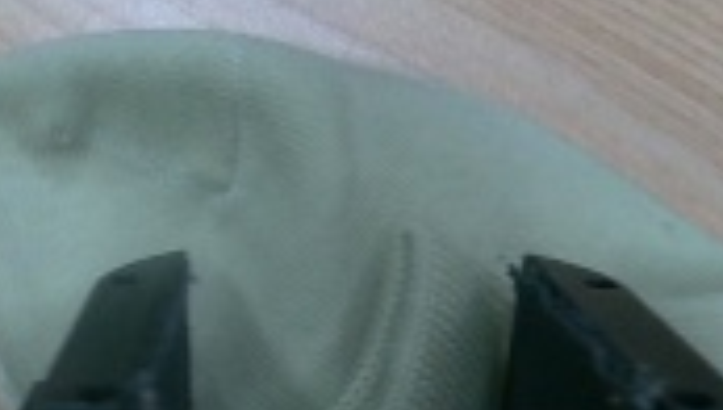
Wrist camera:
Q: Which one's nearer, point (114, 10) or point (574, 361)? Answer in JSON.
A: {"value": "point (574, 361)"}
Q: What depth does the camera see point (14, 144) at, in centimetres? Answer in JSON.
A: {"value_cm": 9.9}
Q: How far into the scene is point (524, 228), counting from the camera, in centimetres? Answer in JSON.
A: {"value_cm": 10.4}
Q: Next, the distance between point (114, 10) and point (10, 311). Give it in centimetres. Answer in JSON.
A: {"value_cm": 4.9}
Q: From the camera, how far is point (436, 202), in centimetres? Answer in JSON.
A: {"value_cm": 10.2}
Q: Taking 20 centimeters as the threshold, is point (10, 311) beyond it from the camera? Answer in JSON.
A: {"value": false}
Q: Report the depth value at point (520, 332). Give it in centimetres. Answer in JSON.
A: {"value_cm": 9.2}
